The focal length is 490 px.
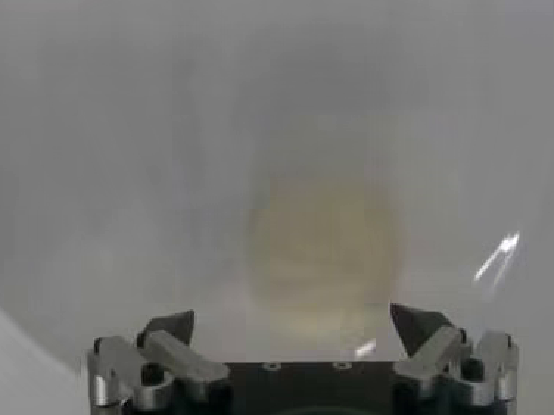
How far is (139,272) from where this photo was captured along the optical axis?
227 millimetres

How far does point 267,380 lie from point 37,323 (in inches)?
4.69

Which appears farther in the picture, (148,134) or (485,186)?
(485,186)

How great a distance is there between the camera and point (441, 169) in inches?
10.86

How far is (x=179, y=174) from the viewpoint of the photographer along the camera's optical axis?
0.228 meters

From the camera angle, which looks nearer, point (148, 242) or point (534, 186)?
point (148, 242)

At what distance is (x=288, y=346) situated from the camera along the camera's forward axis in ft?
0.824

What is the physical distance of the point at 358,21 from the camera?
24.7cm

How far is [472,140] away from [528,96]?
0.145 ft

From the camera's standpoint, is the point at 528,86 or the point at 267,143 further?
the point at 528,86

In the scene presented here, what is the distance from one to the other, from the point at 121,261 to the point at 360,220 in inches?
4.88

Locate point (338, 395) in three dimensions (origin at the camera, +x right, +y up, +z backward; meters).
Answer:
(0.018, -0.057, -0.147)

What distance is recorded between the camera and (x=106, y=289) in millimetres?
223

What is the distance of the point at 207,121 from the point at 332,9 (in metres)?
0.085

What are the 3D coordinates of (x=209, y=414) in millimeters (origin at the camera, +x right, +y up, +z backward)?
(-19, -60, -140)

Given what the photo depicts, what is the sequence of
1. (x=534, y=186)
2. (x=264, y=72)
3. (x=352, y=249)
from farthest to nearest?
(x=534, y=186) > (x=352, y=249) > (x=264, y=72)

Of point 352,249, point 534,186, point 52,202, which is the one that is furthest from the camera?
point 534,186

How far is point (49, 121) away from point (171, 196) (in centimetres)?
6.2

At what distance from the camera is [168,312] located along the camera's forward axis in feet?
0.766

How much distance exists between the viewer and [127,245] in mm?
224

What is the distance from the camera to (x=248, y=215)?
0.792ft

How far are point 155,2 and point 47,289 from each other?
5.36 inches

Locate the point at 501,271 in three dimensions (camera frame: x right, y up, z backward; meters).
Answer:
(0.138, -0.039, -0.299)
